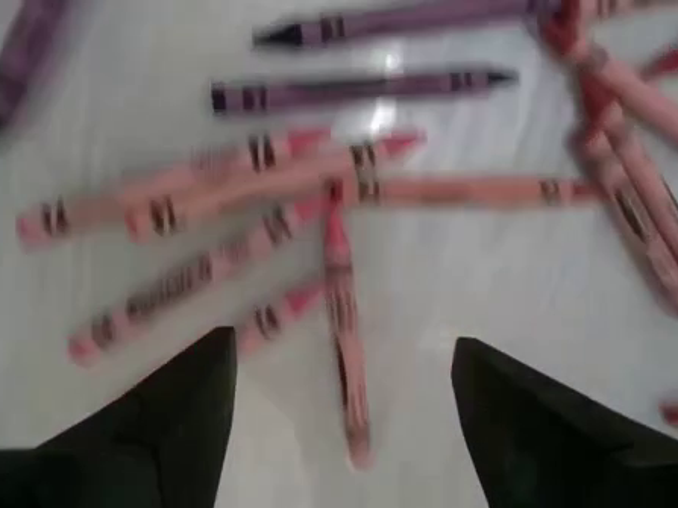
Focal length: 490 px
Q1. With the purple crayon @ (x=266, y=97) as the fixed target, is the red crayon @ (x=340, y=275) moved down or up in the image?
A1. up

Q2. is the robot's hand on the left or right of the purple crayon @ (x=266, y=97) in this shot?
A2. right

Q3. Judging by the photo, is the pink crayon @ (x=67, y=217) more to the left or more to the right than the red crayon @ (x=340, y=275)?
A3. left

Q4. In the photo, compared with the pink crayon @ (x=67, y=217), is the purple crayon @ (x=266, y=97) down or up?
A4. up

